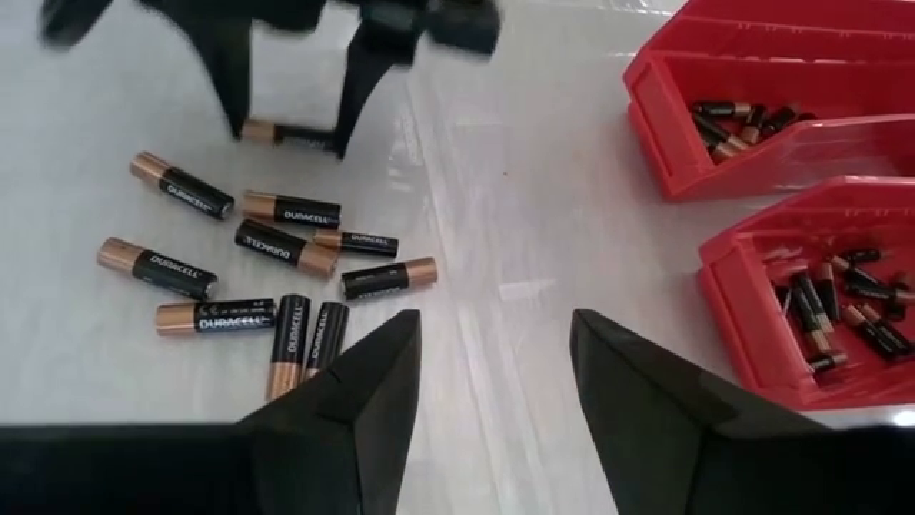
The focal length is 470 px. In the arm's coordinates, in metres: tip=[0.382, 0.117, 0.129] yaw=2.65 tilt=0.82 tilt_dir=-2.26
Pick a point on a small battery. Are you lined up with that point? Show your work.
Small battery: pixel (125, 258)
Spot straight below the gripper: (422, 405)
Gap right in the picture ≈ -0.138 m
Gap up in the picture ≈ 0.055 m
Picture right, in the arm's axes = (cos(yaw), sin(yaw)) = (cos(2.65), sin(2.65)) = (-0.882, 0.472)
Picture up, in the arm's axes = (-sin(yaw), cos(yaw)) = (-0.472, -0.882)
Move = gap right × picture right + gap up × picture up = -0.138 × (-0.882, 0.472) + 0.055 × (-0.472, -0.882) = (0.096, -0.114) m
New position = tip + move = (0.382, 0.117) + (0.096, -0.114) = (0.478, 0.003) m
Length of the move = √(0.096² + (-0.114)²) = 0.149 m
Lined up (within 0.02 m)? 0.149 ≥ 0.02, so no
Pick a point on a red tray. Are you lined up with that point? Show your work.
Red tray: pixel (811, 55)
Spot straight below the gripper: (422, 405)
Gap right in the picture ≈ 0.272 m
Gap up in the picture ≈ 0.247 m
Picture right, in the arm's axes = (cos(yaw), sin(yaw)) = (cos(2.65), sin(2.65)) = (-0.882, 0.472)
Picture up, in the arm's axes = (-sin(yaw), cos(yaw)) = (-0.472, -0.882)
Move = gap right × picture right + gap up × picture up = 0.272 × (-0.882, 0.472) + 0.247 × (-0.472, -0.882) = (-0.356, -0.089) m
New position = tip + move = (0.382, 0.117) + (-0.356, -0.089) = (0.026, 0.028) m
Length of the move = √((-0.356)² + (-0.089)²) = 0.367 m
Lined up (within 0.02 m)? 0.367 ≥ 0.02, so no
